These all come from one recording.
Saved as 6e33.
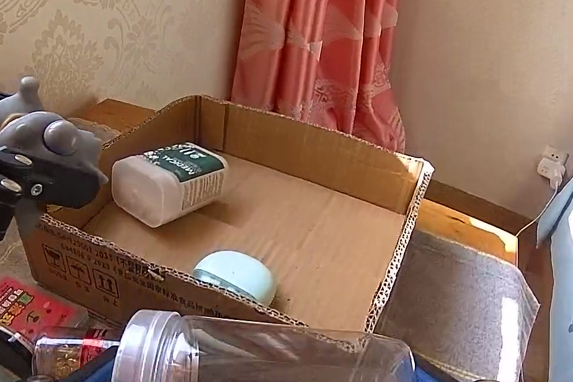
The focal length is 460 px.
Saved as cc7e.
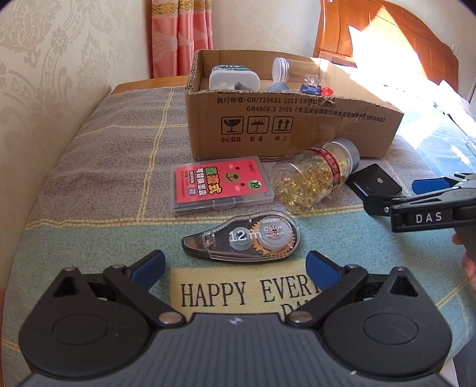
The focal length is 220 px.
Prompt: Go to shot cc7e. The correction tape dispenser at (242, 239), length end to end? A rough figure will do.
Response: The longest measurement of the correction tape dispenser at (242, 239) is around 9 cm.

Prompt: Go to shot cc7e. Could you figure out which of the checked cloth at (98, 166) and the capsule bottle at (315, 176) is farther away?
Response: Of the two, the checked cloth at (98, 166) and the capsule bottle at (315, 176), the farther is the checked cloth.

